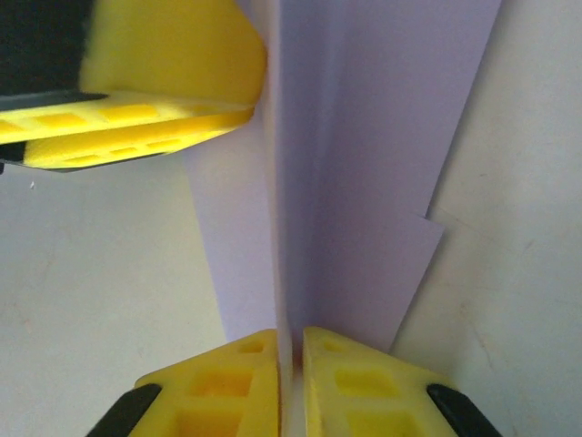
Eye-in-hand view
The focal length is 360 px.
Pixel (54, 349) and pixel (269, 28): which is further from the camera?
For pixel (54, 349) versus pixel (269, 28), the deeper object is pixel (54, 349).
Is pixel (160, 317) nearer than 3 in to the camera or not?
Nope.
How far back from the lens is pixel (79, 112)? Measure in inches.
In camera coordinates, pixel (79, 112) has a depth of 2.5 in.
